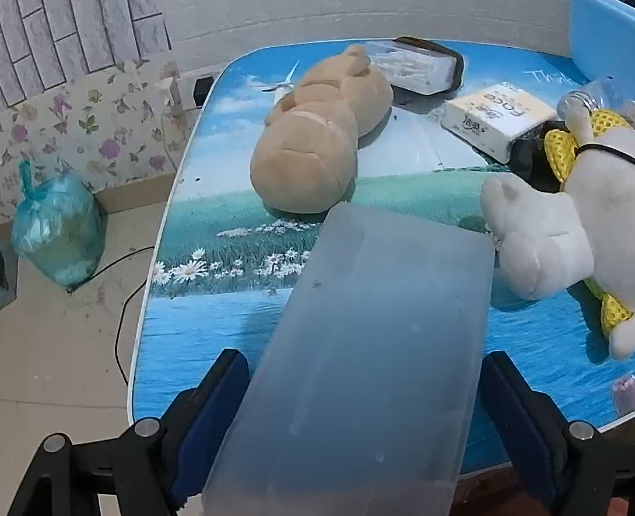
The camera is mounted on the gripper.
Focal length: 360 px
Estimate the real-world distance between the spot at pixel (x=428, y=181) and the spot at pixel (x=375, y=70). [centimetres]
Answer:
6.8
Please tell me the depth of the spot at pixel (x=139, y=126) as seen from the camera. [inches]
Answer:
30.7
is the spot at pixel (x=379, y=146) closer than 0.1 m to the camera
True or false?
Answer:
False
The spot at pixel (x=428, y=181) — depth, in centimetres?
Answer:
17.2
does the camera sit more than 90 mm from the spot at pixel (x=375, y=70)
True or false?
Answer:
True
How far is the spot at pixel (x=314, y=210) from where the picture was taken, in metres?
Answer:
0.149
